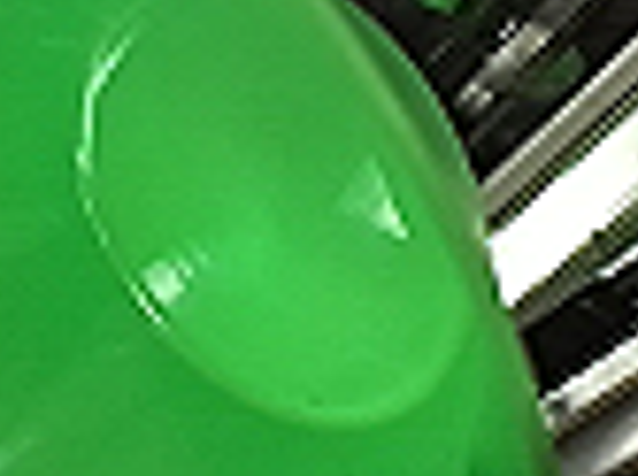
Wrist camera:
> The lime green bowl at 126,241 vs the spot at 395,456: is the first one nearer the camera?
No.
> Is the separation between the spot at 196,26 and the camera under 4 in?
No.
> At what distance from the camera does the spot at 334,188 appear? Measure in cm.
About 15.5 cm.
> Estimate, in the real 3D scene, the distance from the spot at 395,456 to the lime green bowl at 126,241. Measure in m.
About 0.100 m.
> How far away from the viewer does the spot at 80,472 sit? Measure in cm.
About 19.3 cm.
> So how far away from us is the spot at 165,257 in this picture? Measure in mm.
About 197 mm.
